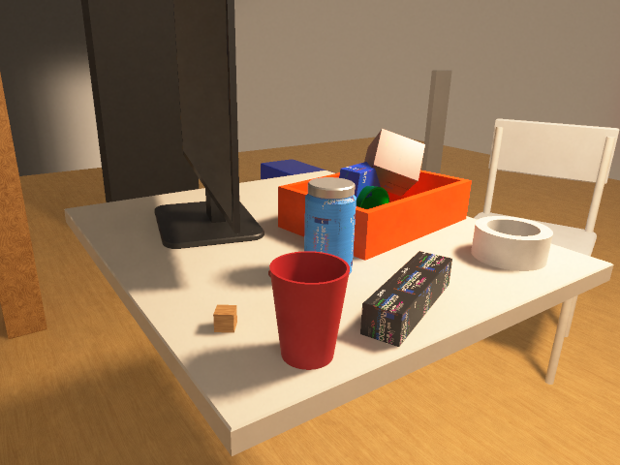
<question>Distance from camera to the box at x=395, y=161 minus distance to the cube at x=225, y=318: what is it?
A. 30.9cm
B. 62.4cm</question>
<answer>A</answer>
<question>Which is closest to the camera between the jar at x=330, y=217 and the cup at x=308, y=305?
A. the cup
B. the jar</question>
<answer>A</answer>
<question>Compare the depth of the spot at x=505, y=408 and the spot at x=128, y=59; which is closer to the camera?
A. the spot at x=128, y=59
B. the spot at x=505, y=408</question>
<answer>B</answer>
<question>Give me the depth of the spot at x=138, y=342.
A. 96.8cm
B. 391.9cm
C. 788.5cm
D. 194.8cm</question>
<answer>D</answer>
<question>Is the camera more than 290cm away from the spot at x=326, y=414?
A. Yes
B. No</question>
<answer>B</answer>
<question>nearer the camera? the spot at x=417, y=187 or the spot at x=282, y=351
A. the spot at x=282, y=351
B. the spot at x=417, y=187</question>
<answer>A</answer>
